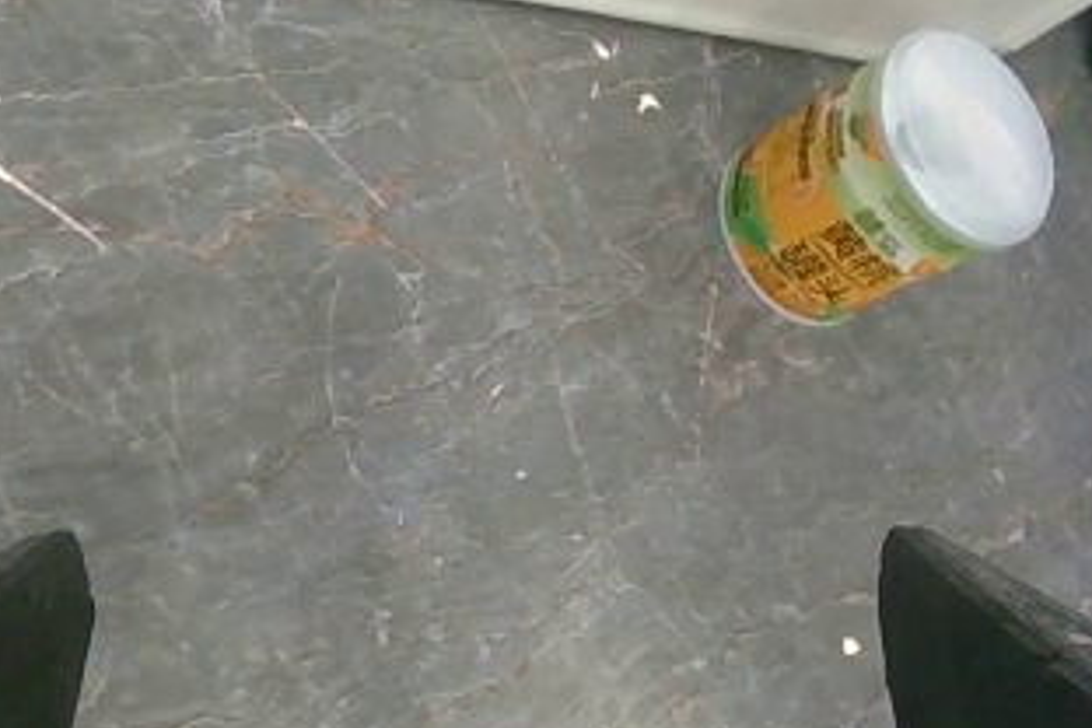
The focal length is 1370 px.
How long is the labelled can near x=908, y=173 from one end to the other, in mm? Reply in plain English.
close to 110 mm
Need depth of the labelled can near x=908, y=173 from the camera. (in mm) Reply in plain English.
Roughly 422 mm from the viewpoint.
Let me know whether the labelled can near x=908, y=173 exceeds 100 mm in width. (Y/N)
N.
